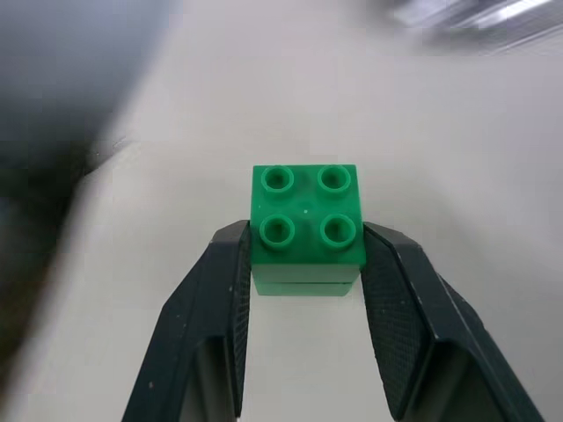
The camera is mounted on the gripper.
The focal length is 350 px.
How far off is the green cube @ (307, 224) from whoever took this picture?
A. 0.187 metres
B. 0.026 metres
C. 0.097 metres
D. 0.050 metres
C
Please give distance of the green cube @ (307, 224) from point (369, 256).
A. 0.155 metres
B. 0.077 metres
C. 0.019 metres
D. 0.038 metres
C
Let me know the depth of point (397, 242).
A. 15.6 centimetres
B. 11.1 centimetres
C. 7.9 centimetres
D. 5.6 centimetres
C
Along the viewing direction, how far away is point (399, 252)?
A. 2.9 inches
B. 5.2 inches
A
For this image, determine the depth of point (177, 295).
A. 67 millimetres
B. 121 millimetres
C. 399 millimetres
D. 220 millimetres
A
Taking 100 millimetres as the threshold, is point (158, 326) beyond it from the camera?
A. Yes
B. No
B
